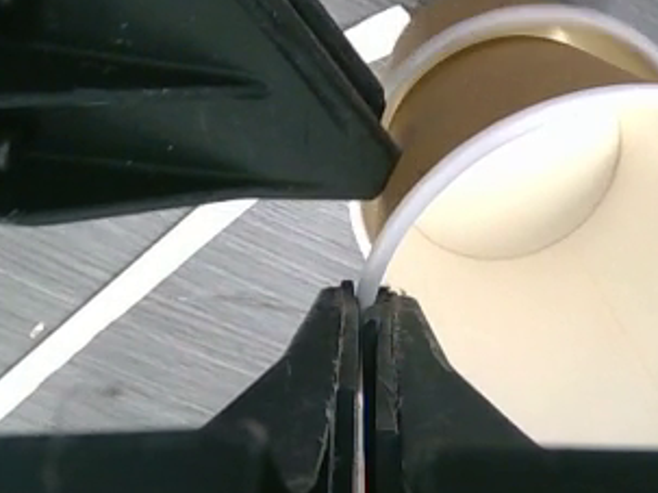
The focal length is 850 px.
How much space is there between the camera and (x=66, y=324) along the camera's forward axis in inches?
13.36

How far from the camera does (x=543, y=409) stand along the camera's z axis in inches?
7.02

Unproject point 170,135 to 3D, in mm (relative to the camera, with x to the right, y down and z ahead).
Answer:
(-27, -19, 150)

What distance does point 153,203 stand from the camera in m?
0.153

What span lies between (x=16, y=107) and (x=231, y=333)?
0.210m

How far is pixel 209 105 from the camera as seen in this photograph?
0.483ft

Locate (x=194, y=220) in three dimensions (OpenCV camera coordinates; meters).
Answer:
(-0.049, -0.010, 0.315)

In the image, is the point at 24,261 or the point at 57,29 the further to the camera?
the point at 24,261

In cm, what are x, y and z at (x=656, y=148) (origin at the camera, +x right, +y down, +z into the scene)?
(7.4, -2.2, 18.6)

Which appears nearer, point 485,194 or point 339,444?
point 339,444

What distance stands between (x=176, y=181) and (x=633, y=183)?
0.109 meters

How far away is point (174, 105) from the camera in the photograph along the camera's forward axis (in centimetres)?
14.6

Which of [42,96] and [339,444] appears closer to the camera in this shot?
[339,444]

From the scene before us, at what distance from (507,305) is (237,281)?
5.92 inches

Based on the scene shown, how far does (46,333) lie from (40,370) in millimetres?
17

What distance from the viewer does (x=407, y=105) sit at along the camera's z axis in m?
0.179

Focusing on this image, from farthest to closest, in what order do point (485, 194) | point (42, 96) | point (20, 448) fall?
1. point (485, 194)
2. point (42, 96)
3. point (20, 448)

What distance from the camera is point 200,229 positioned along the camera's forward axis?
316 millimetres

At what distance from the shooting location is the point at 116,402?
35.8 cm

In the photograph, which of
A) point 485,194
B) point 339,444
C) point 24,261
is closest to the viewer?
point 339,444

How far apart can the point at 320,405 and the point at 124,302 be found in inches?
9.94

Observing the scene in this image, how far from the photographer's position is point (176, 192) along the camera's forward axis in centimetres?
15.5

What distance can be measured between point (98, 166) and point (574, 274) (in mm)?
115
